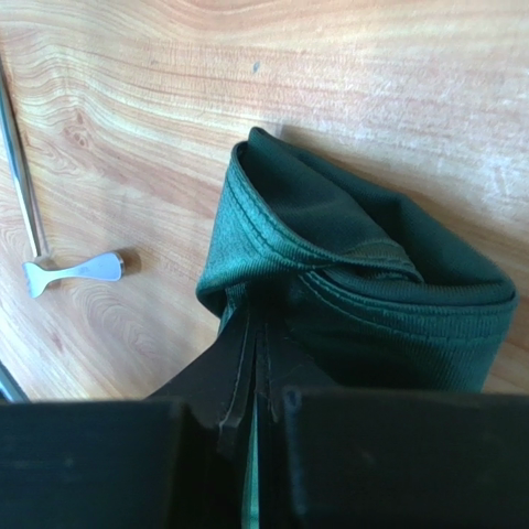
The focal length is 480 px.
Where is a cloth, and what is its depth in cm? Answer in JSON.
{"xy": [397, 302], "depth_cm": 10.1}
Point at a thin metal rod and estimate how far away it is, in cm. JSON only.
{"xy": [2, 98], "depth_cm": 28.7}
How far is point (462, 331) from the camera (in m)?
0.10
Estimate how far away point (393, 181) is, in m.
0.12
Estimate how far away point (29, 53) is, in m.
0.25
